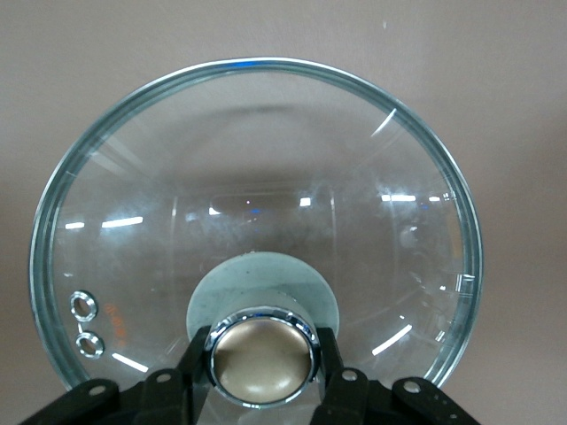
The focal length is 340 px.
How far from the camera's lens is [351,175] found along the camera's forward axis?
26.2 centimetres

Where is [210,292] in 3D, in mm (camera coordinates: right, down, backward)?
(-34, 34, -154)

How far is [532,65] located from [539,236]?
0.14m

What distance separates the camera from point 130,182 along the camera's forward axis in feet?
0.76

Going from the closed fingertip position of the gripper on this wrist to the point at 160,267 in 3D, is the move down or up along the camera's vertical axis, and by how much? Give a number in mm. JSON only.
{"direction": "up", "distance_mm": 28}

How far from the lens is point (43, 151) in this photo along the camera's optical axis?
0.26m

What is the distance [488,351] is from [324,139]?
24.6 centimetres

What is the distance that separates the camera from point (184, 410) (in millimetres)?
94

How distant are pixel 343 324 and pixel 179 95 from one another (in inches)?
8.36

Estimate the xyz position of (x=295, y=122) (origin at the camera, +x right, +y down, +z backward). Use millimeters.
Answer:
(7, -70, -256)

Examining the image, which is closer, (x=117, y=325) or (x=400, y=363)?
(x=117, y=325)

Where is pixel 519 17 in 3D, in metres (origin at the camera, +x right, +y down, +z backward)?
(0.168, -0.144, -0.246)

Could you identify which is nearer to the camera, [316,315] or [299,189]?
[316,315]

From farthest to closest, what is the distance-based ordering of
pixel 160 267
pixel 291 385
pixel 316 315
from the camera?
pixel 160 267 > pixel 316 315 > pixel 291 385

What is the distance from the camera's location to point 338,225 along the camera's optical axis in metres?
0.27

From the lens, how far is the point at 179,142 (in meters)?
0.25

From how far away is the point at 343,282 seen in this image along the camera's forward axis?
10.84 inches

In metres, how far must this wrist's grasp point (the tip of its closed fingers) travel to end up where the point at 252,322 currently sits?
0.04

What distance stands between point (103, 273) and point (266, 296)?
0.12m

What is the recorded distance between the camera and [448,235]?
24.7 centimetres

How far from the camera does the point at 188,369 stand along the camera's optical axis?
122 millimetres

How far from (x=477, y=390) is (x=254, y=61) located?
13.68 inches

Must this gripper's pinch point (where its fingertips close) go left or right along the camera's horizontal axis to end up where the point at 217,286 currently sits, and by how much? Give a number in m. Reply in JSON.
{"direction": "left", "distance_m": 0.020}

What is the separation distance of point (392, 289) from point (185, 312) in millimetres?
156

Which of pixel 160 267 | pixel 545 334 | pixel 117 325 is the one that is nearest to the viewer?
pixel 117 325

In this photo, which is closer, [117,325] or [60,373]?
[60,373]

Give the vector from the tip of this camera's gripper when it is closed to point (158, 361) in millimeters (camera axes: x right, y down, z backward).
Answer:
(-72, 32, -56)
